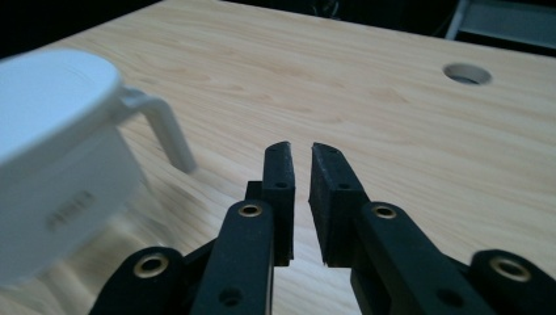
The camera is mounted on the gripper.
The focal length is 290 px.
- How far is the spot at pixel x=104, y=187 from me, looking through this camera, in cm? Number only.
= 12.2
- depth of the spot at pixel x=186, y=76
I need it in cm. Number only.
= 34.8
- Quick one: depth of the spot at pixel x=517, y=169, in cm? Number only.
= 22.5
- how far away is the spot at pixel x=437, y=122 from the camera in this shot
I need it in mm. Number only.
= 268
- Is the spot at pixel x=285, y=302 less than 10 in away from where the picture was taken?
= Yes.
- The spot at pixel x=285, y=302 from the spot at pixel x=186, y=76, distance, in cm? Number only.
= 28.4
